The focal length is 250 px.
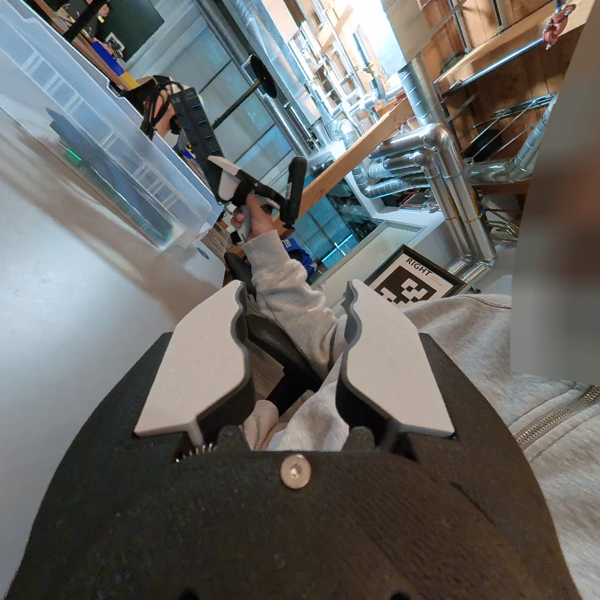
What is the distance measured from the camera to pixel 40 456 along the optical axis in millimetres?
111

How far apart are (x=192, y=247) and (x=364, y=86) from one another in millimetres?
4195

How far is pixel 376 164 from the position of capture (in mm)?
3669

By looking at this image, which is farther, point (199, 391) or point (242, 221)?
point (242, 221)

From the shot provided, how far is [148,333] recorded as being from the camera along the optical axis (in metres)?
0.22

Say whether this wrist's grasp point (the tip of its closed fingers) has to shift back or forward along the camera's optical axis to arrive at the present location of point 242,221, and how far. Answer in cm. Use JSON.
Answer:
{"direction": "forward", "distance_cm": 33.5}

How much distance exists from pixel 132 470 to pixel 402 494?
0.06 m

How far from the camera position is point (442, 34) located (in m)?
2.46

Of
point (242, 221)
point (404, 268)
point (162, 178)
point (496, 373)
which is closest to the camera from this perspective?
point (496, 373)

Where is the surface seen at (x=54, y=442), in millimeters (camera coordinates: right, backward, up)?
(-114, -117, -67)

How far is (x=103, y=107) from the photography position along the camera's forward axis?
301 mm

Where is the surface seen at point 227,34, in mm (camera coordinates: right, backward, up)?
(-1419, -4895, 5169)

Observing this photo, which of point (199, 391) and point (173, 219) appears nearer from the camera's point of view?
point (199, 391)

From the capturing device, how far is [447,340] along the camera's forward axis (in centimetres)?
28.2

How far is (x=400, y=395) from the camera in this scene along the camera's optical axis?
0.225 feet

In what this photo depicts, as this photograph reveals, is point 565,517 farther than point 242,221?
No

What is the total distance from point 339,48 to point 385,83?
1.57m

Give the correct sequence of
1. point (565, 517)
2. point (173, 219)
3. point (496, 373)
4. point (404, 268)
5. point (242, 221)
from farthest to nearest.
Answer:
point (404, 268), point (242, 221), point (173, 219), point (496, 373), point (565, 517)

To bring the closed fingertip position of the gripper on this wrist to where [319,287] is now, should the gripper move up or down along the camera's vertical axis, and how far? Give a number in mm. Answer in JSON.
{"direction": "up", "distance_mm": 198}

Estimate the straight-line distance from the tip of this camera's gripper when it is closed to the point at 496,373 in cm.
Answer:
22.6

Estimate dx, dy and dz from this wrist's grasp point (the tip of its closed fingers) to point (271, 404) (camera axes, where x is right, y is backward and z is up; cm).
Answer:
(-4.3, -25.5, -17.5)

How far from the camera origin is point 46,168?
28.0 cm

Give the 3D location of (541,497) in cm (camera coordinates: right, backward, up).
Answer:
(4.8, -5.0, -3.9)

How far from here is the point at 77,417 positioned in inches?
5.20

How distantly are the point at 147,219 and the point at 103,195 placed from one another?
0.194 ft

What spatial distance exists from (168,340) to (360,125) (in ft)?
14.94

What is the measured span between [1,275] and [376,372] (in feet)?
0.73
